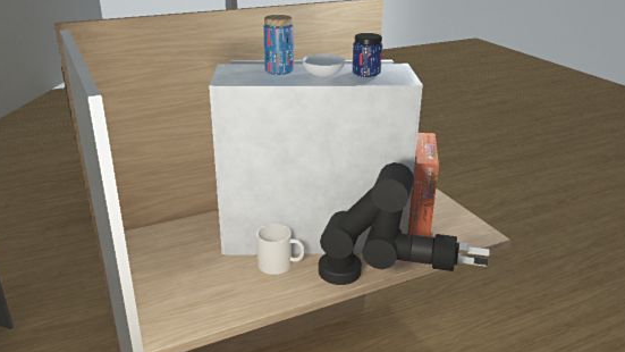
between point (30, 334) and the box at (423, 185) which is further from camera
A: the box at (423, 185)
B: point (30, 334)
B: point (30, 334)
Estimate how far from the lens the mug at (276, 252) is.
A: 1.44 m
B: 2.38 m
A: 1.44 m
How far back from the lens is the bowl at (323, 60)?
A: 2.73 m
B: 0.77 m
C: 5.14 m
D: 1.45 m
D: 1.45 m
Determine whether the jar at (278, 44) is located at a distance greater than 3 m from the camera.
A: No
B: Yes
A: No
